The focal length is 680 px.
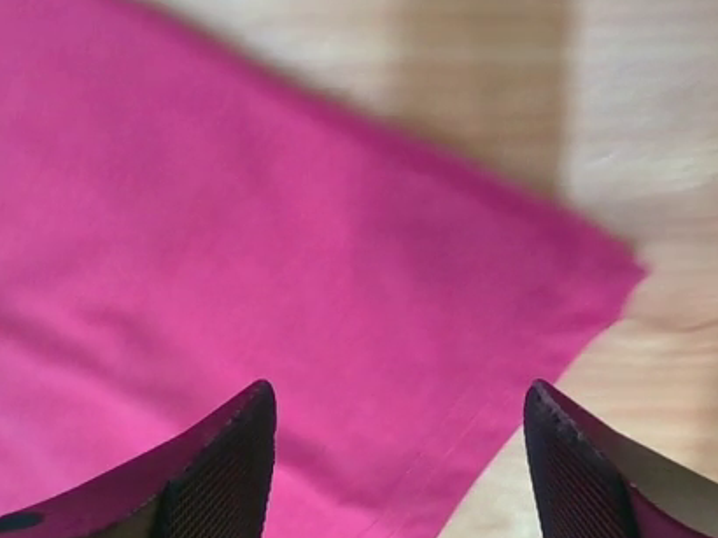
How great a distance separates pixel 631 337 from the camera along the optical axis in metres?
0.184

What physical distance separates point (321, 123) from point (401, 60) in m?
0.024

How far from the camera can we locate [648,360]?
0.612 ft

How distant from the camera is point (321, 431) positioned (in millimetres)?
213

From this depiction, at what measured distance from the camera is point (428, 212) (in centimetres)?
17.4

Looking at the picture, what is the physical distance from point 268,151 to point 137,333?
0.236 ft

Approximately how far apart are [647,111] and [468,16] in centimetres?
4.7

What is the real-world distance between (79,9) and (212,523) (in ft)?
0.406

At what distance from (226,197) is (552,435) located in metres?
0.103

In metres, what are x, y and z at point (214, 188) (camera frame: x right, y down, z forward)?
(-0.037, -0.021, 0.179)

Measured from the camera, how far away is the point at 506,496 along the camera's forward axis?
217 mm

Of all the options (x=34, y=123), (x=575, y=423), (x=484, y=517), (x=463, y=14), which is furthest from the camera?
(x=484, y=517)

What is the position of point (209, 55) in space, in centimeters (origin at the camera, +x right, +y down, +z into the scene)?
(-3.5, -5.0, 16.5)

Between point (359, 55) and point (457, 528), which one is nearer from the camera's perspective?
point (359, 55)

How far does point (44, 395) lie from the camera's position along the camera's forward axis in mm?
221

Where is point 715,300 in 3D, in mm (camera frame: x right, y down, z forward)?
(96, 8, 175)

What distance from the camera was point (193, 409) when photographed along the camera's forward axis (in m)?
0.215

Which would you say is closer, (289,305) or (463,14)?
(463,14)

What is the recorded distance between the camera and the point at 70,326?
206mm

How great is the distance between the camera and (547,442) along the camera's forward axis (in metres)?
0.125

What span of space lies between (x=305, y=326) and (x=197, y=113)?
6.5 cm

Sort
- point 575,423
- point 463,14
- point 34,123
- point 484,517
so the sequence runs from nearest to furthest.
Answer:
1. point 575,423
2. point 463,14
3. point 34,123
4. point 484,517

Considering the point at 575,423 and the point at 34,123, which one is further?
the point at 34,123
